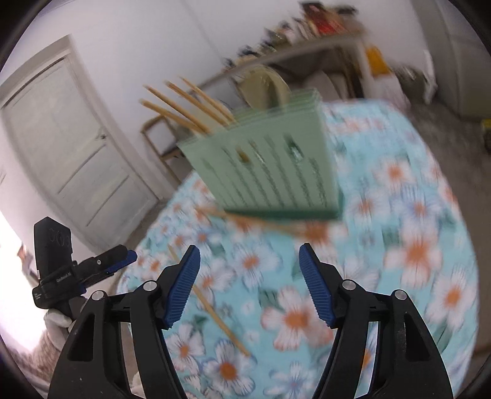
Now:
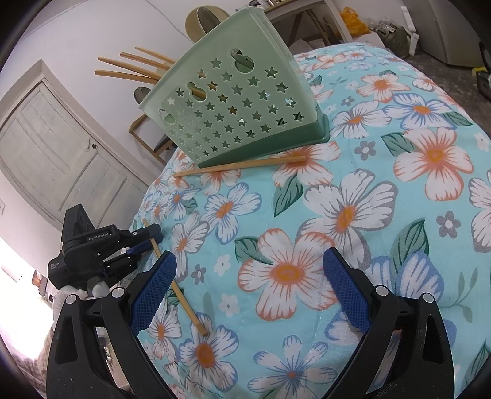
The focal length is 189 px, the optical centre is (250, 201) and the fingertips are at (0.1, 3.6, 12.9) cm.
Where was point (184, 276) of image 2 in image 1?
[211, 309]
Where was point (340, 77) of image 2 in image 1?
[361, 151]
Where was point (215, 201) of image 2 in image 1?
[241, 252]
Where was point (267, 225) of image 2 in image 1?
[286, 284]
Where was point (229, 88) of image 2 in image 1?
[274, 164]
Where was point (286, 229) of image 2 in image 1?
[299, 289]
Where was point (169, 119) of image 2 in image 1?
[208, 167]
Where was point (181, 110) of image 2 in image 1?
[222, 164]
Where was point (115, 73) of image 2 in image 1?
[160, 109]
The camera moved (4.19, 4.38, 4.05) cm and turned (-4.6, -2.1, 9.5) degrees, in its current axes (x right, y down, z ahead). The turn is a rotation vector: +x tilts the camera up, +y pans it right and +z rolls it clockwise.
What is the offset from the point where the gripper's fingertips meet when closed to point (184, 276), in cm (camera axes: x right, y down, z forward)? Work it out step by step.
Same point in image 1: (211, 309)
Lens distortion: noticeable, but triangulation still works here
With the camera's turn undone = (211, 309) rotated by (4.6, 2.1, -9.5) degrees = (236, 293)
Disparity in x = 236 − 184 = 52 px
Pixels from centre = 236 − 250 = -14 px
Depth = (focal length × move right − pixels from centre × move ahead) / disparity = (189 × 4.19 − (-14) × 4.05) / 52 = (791.91 − (-56.7)) / 52 = 848.61 / 52 = 16.3 cm
Right of the camera ≈ -6.3 cm
Down from the camera ≈ 7.1 cm
Offset = (right, down, depth) − fingertips = (-6.3, 7.1, 16.3) − (0.1, 3.6, 12.9) = (-6.4, 3.5, 3.4) cm
Between the fingers? no
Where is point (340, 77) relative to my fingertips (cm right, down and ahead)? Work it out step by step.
Same point in image 1: (361, 151)
Lens distortion: too large to triangulate
Estimated depth ≈ 19.5 cm
Right of the camera ≈ 12.3 cm
Down from the camera ≈ -17.0 cm
Offset = (right, down, depth) − fingertips = (12.3, -17.0, 19.5) − (0.1, 3.6, 12.9) = (12.2, -20.6, 6.6) cm
Between the fingers? no
